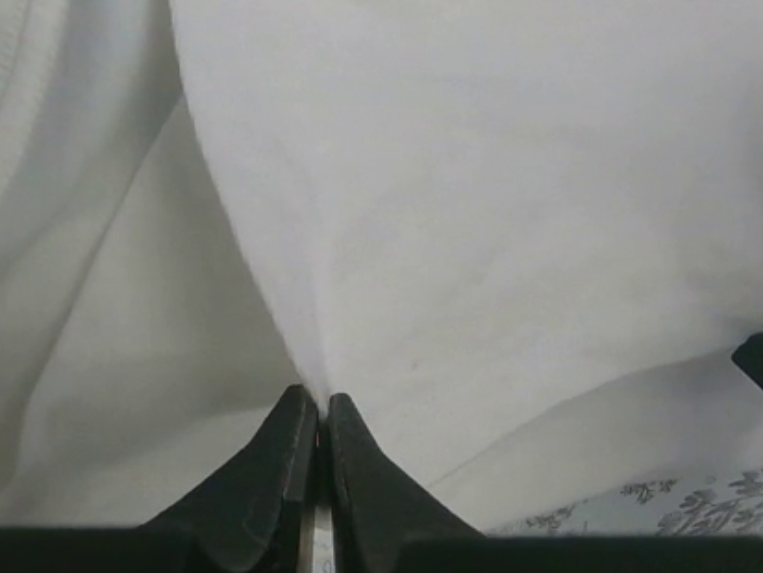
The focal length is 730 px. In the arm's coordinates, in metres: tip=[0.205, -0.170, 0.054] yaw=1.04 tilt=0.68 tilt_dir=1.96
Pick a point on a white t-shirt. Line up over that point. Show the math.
White t-shirt: pixel (497, 164)
Spot straight below the gripper: (266, 358)
Error right in the picture ≈ 0.065 m
Error up in the picture ≈ 0.042 m
Picture right, in the arm's axes = (cos(yaw), sin(yaw)) = (cos(1.04), sin(1.04)) = (0.506, 0.862)
Picture up, in the arm's axes = (-sin(yaw), cos(yaw)) = (-0.862, 0.506)
Move = error right · picture right + error up · picture up = 0.065 · (0.506, 0.862) + 0.042 · (-0.862, 0.506) = (-0.003, 0.077) m
Target = tip + move = (0.205, -0.170) + (-0.003, 0.077) = (0.202, -0.093) m
Length of the move = √((-0.003)² + 0.077²) = 0.077 m
Lined up already (within 0.02 m)? 0.077 ≥ 0.02, so no
